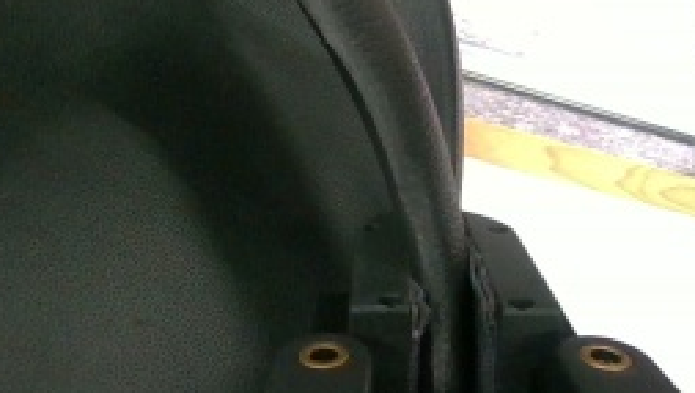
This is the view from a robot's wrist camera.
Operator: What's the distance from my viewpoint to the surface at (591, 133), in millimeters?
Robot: around 1161 mm
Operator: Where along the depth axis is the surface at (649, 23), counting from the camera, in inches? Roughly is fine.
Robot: around 52 in
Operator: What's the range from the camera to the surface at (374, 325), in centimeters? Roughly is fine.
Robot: around 8 cm
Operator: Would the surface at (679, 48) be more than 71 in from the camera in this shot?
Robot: no
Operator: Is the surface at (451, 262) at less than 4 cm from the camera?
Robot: no
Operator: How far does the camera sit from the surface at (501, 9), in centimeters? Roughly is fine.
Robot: around 131 cm
